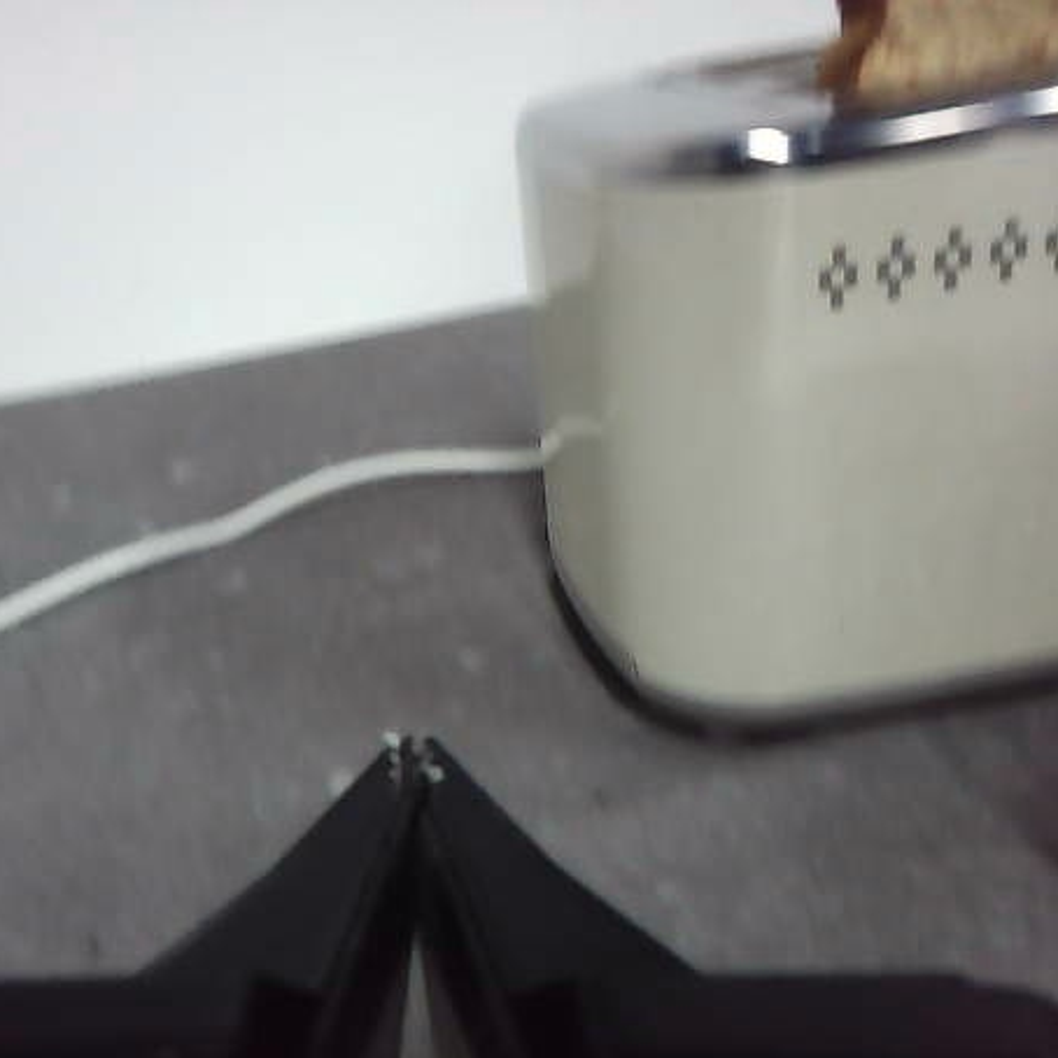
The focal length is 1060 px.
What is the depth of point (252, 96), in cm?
69.6
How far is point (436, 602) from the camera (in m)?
0.424
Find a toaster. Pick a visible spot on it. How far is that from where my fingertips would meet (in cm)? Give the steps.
Where the fingertips would meet: at (413, 774), depth ≈ 13.3 cm
Toaster: at (840, 336), depth ≈ 24.4 cm
Forward = object depth − fingertip depth = 24.4 − 13.3 = 11.1 cm
Right of the fingertips ≈ 9.8 cm
Down from the fingertips ≈ -7.8 cm
Straight-line distance = √(forward² + right² + down²) = √(11.1² + 9.8² + (-7.8)²) = 16.7 cm
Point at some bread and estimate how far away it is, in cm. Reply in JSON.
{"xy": [900, 47], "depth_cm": 24.4}
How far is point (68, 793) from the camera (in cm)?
35.3
